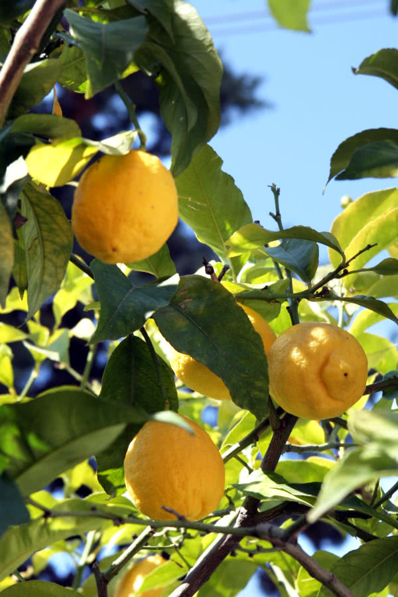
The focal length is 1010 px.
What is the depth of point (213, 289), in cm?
68.3
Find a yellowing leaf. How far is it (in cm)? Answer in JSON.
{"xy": [58, 160], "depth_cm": 60.6}
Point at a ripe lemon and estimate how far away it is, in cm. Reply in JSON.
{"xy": [125, 207], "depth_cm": 58.7}
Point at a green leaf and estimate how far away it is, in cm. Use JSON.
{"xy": [132, 393], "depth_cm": 71.7}
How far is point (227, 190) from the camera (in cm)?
81.9
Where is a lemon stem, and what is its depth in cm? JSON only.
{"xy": [288, 272], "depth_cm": 79.7}
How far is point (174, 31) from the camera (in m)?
0.602
